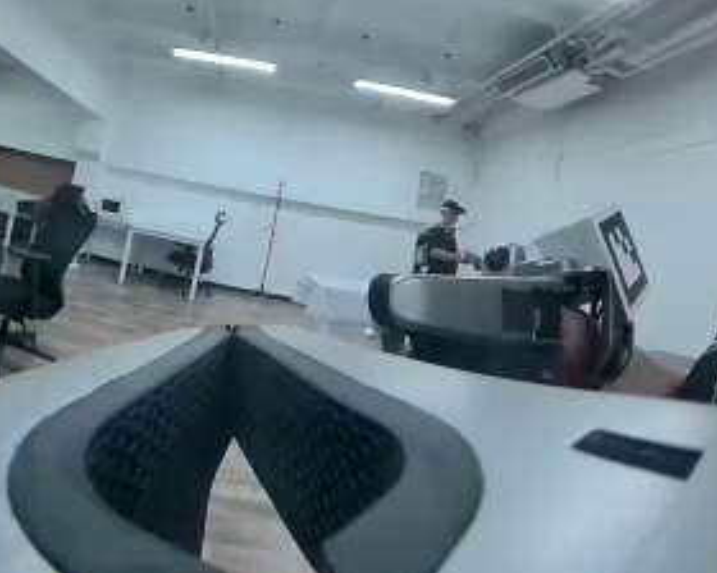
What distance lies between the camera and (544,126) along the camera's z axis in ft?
17.063

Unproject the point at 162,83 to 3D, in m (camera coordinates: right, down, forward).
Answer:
(-2.732, -2.838, 4.507)

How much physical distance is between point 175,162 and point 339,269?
2.904 m

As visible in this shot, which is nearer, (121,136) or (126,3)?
(126,3)

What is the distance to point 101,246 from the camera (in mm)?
4694

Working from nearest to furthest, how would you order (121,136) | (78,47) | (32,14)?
(32,14), (78,47), (121,136)

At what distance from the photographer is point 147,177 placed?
15.713ft

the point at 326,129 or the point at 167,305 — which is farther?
the point at 326,129

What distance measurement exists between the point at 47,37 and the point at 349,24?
11.642ft

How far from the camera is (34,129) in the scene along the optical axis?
3943 mm

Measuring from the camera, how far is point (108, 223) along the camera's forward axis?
461.7cm

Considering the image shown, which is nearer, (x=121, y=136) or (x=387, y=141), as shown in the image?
(x=121, y=136)

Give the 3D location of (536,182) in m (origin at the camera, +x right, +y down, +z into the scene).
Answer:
(2.479, -1.255, 5.342)

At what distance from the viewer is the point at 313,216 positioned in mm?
5676

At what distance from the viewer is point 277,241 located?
5.601 m

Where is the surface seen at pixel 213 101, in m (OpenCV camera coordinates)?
(-1.986, -2.597, 4.812)

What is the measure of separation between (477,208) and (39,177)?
687.4cm

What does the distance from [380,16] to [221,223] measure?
11.398 feet

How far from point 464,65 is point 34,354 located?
5.617 meters

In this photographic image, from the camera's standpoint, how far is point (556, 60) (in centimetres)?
355.8

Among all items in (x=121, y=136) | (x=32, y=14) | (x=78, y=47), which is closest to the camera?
(x=32, y=14)

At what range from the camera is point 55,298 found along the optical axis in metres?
1.896

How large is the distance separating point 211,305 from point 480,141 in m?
4.881
